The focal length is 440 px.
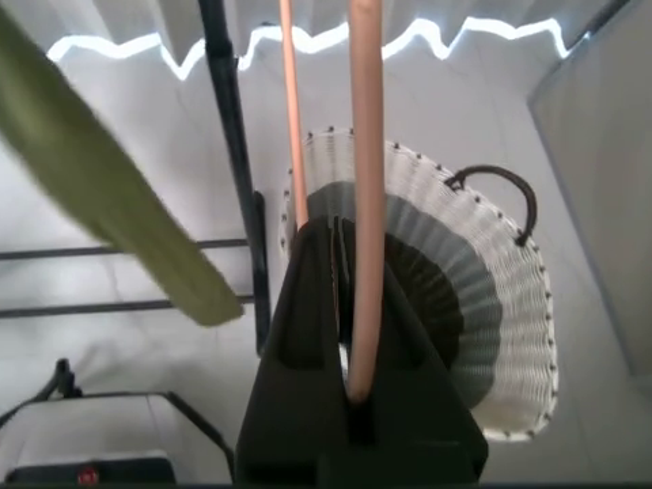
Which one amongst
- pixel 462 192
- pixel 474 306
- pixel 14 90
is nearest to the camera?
pixel 14 90

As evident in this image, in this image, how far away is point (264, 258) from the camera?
1.045 m

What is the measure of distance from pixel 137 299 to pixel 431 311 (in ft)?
2.279

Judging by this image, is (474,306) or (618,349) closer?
(474,306)

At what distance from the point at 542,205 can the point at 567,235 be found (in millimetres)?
102

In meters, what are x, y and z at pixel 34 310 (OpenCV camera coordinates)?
(-0.698, 0.158, 0.988)

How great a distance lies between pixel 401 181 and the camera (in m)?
0.790

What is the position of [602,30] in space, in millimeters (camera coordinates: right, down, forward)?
(691, -537, 1129)

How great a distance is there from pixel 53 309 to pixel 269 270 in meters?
0.527

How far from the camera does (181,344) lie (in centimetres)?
100.7

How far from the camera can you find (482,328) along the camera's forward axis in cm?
84.8

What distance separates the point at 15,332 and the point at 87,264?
223 mm

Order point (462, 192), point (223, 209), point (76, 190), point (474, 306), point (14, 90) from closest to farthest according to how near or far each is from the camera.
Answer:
point (14, 90) → point (76, 190) → point (462, 192) → point (474, 306) → point (223, 209)

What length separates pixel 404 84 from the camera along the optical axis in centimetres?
132.0

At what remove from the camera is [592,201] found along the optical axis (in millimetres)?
1178

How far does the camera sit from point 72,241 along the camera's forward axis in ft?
3.457

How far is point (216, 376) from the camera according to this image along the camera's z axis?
3.259 feet

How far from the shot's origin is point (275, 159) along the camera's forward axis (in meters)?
1.200

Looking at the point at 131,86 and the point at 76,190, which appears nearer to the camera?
the point at 76,190

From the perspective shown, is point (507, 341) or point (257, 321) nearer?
point (507, 341)

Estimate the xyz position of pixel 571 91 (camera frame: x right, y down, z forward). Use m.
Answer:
(0.666, -0.417, 1.226)

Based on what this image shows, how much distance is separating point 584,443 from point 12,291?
4.627 ft

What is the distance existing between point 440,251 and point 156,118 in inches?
32.97
